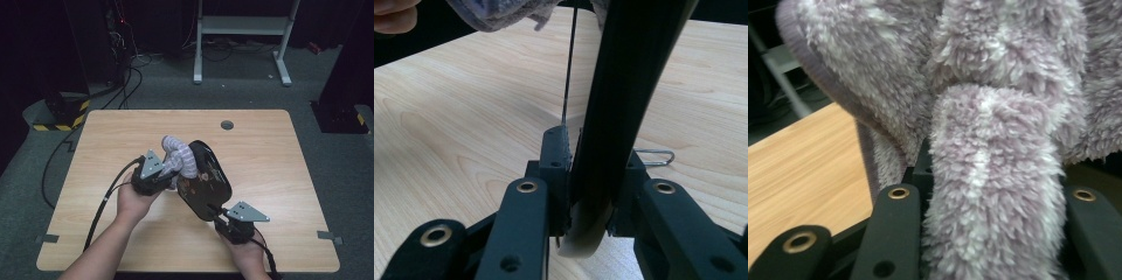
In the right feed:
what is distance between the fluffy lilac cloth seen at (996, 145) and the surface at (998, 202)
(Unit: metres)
0.016
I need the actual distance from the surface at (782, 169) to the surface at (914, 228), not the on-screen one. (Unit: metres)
0.330
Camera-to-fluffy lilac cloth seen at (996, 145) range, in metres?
0.071
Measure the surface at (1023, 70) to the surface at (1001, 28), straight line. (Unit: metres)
0.014
